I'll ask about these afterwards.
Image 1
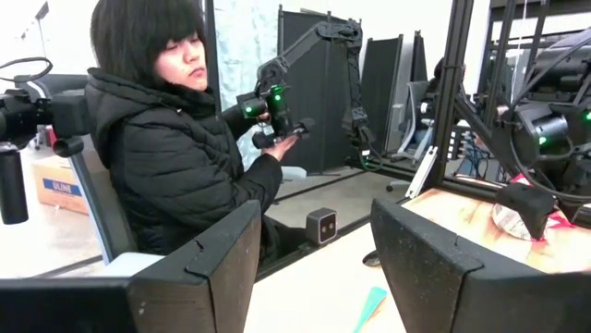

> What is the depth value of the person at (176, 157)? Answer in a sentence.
The distance from the camera to the person at (176, 157) is 51.9 centimetres.
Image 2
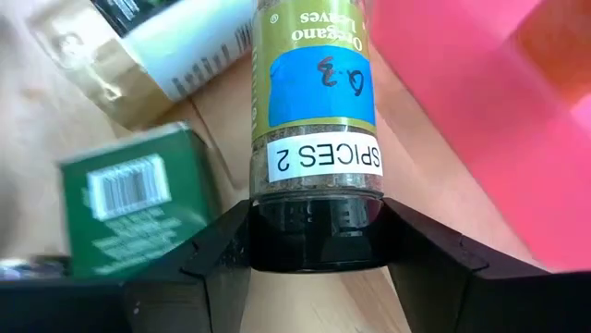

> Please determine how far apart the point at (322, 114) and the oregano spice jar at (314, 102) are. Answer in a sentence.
The distance of the point at (322, 114) from the oregano spice jar at (314, 102) is about 0.5 centimetres.
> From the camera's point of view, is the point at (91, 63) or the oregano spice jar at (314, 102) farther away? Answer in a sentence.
Seen from the camera, of the oregano spice jar at (314, 102) and the point at (91, 63) the further one is the point at (91, 63).
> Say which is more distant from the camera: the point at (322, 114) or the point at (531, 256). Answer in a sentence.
Between the point at (322, 114) and the point at (531, 256), the object deeper in the scene is the point at (531, 256).
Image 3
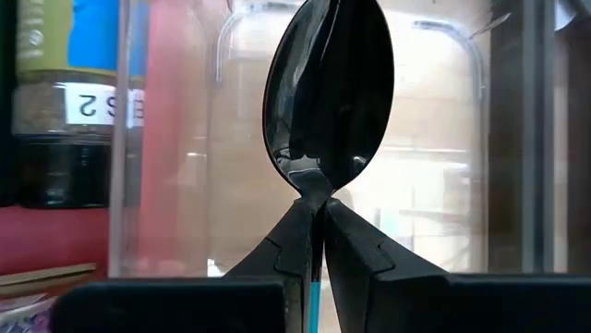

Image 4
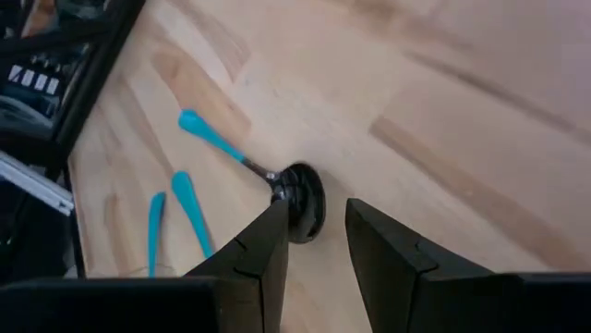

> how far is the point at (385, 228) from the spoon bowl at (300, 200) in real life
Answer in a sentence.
The estimated distance from the point at (385, 228) to the spoon bowl at (300, 200) is 8.1 centimetres.
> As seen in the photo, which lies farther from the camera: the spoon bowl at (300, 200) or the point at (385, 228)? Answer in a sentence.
Looking at the spoon bowl at (300, 200) and the point at (385, 228), the one further back is the spoon bowl at (300, 200).
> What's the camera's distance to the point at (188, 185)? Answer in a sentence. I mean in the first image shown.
Along the camera's viewing axis, the point at (188, 185) is 51.9 centimetres out.
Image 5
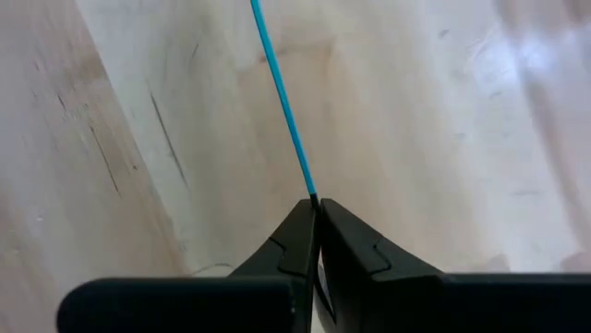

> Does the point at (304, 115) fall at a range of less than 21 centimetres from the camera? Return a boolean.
true
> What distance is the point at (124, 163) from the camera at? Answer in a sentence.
Measured from the camera, the point at (124, 163) is 11.6 centimetres away.
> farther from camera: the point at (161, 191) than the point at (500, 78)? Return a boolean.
false
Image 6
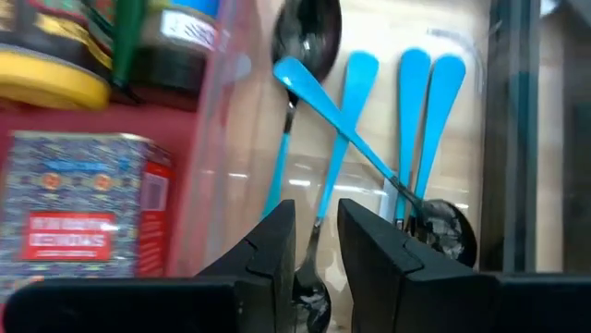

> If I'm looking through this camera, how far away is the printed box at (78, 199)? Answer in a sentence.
The printed box at (78, 199) appears at a camera distance of 13.5 centimetres.
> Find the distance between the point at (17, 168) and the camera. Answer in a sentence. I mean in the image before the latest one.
The z-distance from the camera to the point at (17, 168) is 10.7 centimetres.
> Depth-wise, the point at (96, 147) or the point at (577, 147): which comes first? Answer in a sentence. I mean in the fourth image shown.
Checking the point at (96, 147) against the point at (577, 147), the one with less depth is the point at (577, 147).
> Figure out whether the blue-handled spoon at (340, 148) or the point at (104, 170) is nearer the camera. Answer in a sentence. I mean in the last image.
Weighing the point at (104, 170) against the blue-handled spoon at (340, 148) for camera distance, the nearer is the point at (104, 170).
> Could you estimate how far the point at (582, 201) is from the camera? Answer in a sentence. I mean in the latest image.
The distance from the camera to the point at (582, 201) is 18.9 centimetres.
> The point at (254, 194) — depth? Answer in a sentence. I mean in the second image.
Relative to the camera, the point at (254, 194) sits at a depth of 9.6 centimetres.
